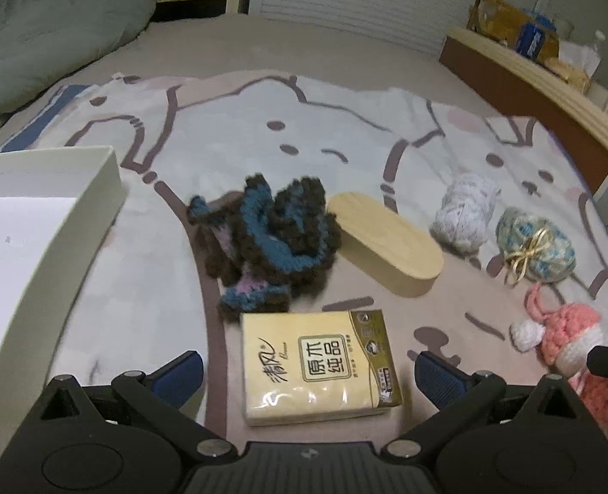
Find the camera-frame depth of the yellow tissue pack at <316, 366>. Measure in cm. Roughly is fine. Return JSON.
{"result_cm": 13}
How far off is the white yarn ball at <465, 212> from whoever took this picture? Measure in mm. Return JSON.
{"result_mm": 218}
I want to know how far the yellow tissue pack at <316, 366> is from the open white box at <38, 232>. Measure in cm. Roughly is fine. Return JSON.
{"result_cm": 23}
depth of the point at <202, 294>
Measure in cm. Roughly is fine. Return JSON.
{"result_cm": 18}
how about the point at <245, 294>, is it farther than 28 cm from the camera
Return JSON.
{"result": false}
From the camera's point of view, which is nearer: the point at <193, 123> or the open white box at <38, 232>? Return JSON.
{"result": "open white box at <38, 232>"}
